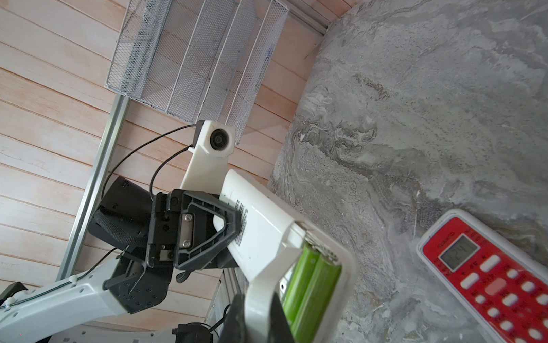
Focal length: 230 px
The estimated depth of the surface at (461, 126) from the camera is 25.3 cm.
Going straight from the surface at (461, 126) to the surface at (366, 272) covers 18.2 cm.
Looking through the camera, the surface at (181, 5) is about 55.1 cm away.
